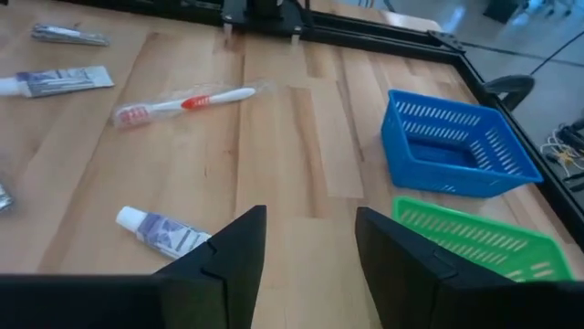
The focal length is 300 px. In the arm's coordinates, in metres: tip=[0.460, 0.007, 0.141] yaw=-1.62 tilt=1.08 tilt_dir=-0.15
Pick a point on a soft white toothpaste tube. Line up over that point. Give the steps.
Soft white toothpaste tube: at (39, 83)
Going straight down, the gripper lands at: (264, 318)
Offset right in the image ≈ -0.246 m
Offset up in the image ≈ 0.198 m
Image right, in the arm's axes = (cos(yaw), sin(yaw)) = (cos(-1.62), sin(-1.62)) = (-0.049, -0.999)
Image up, in the arm's axes = (-sin(yaw), cos(yaw)) = (0.999, -0.049)
Move = offset right · image right + offset up · image up = -0.246 · (-0.049, -0.999) + 0.198 · (0.999, -0.049) = (0.210, 0.236) m
Goal = tip + move = (0.460, 0.007) + (0.210, 0.236) = (0.670, 0.243) m
Distance to move = √(0.210² + 0.236²) = 0.316 m
Lined up already (within 0.02 m)? 0.316 ≥ 0.02, so no
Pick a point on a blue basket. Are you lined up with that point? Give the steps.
Blue basket: at (454, 152)
Going straight down, the gripper lands at: (264, 318)
Offset right in the image ≈ 0.237 m
Offset up in the image ≈ 0.209 m
Image right, in the arm's axes = (cos(yaw), sin(yaw)) = (cos(-1.62), sin(-1.62)) = (-0.049, -0.999)
Image up, in the arm's axes = (-sin(yaw), cos(yaw)) = (0.999, -0.049)
Move = offset right · image right + offset up · image up = 0.237 · (-0.049, -0.999) + 0.209 · (0.999, -0.049) = (0.197, -0.247) m
Goal = tip + move = (0.460, 0.007) + (0.197, -0.247) = (0.657, -0.240) m
Distance to move = √(0.197² + (-0.247)²) = 0.316 m
Lined up (within 0.02 m)? 0.316 ≥ 0.02, so no
